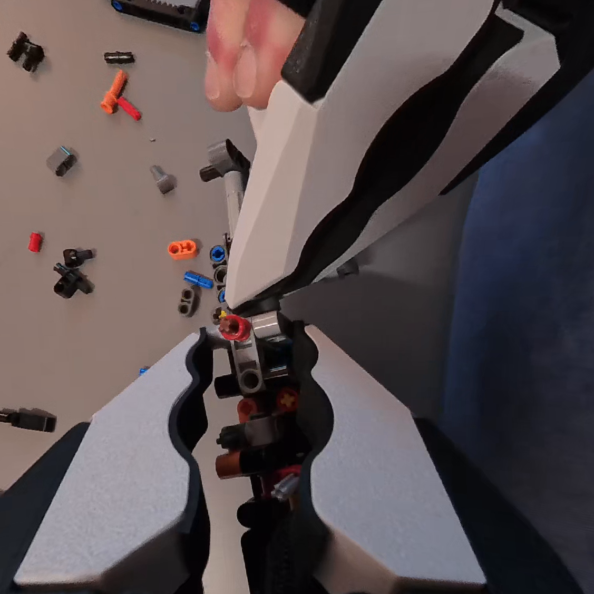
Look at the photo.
**Is the surface at (479, 303) or the surface at (341, 559) the nearer one?**
the surface at (341, 559)

**depth check: the surface at (48, 576) beyond the surface at (425, 6)? (Y/N)**
N

**Which is at less depth: the surface at (325, 321) or the surface at (253, 202)?**
the surface at (253, 202)

**how far away is the surface at (253, 202) from the surface at (325, 321)
(Unit: meters)**
0.127 m

**What distance separates the surface at (149, 556) from the camera (meters)?**
0.057 m

